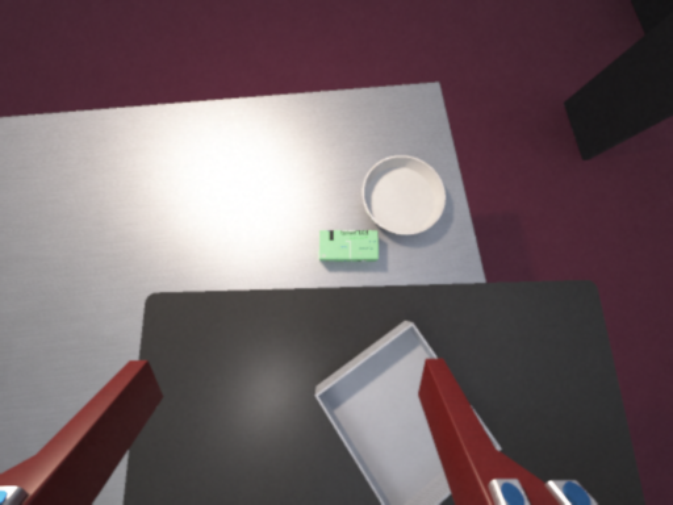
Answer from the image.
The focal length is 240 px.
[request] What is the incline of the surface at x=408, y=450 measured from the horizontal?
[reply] ~0°
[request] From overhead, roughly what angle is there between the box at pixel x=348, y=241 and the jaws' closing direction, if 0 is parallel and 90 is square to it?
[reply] ~0°
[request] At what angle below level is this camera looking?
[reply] ~79°
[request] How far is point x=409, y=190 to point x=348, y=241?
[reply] ~13.2 centimeters
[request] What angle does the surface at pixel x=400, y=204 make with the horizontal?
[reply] ~0°
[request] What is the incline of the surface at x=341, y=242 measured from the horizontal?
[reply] ~0°
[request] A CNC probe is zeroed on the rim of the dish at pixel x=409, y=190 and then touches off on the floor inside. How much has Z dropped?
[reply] ~1.9 centimeters
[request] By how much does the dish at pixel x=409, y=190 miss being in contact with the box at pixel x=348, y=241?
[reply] ~0.8 centimeters
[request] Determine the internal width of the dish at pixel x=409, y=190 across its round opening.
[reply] ~11.9 centimeters
